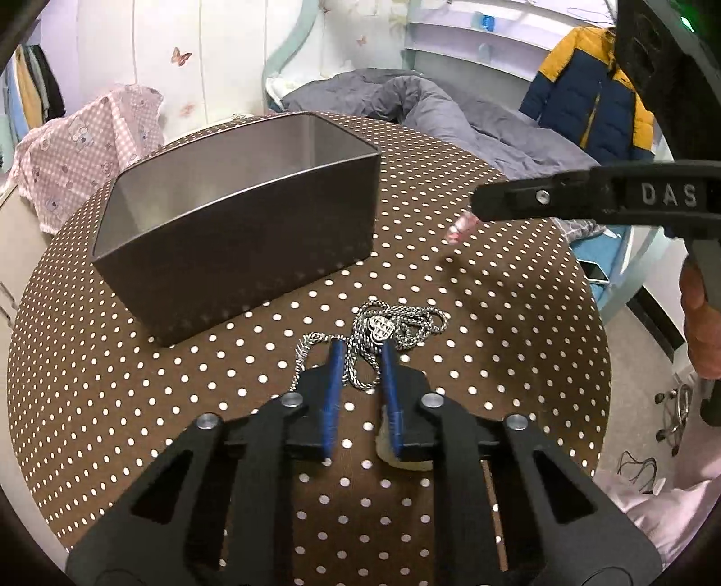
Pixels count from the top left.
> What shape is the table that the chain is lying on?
The table has a rounded, circular-looking top.
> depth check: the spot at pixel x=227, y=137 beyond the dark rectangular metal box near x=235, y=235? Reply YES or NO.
YES.
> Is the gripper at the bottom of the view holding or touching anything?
It doesn't appear to be holding anything yet, but its blue-tipped fingers are open right by the silvery chain.
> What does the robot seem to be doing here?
Reaching to pick up a chain
